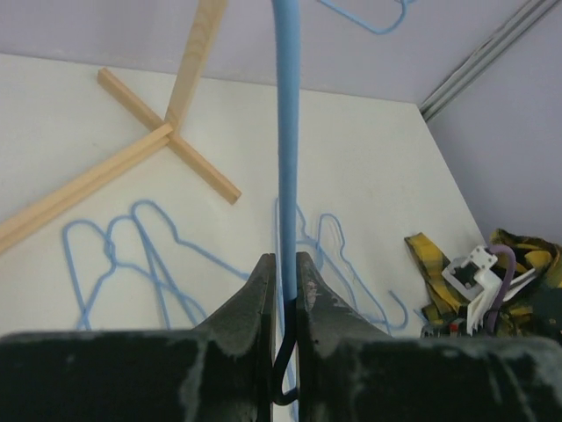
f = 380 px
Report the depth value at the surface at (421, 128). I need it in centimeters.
It's 86.6 centimeters away.
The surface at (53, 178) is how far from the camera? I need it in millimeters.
468 millimeters from the camera.
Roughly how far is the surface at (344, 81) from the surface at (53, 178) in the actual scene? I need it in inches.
Straight line: 21.8 inches.
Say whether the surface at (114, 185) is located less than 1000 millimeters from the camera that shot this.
yep
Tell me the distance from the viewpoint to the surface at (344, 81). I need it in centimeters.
Approximately 76.8 centimeters.
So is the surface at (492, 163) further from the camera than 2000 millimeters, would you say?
nope
